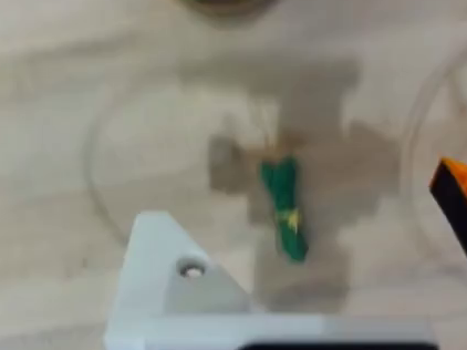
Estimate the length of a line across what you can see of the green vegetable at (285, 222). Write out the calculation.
Physical size ≈ 10.3 cm
Opposite edges: (277, 161), (290, 260)
Size in pixels = √((290 - 277)² + (260 - 161)²) = 100 px
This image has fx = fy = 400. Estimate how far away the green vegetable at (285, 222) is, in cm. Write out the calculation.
Depth = focal length · physical size / size in pixels = 400 · 10.3 / 100 = 41.2 cm
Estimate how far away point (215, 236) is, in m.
0.42
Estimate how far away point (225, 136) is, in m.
0.42
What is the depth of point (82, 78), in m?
0.43
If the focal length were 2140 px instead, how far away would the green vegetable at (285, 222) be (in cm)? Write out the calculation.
Depth = focal length · physical size / size in pixels = 2140 · 10.3 / 100 = 220.4 cm
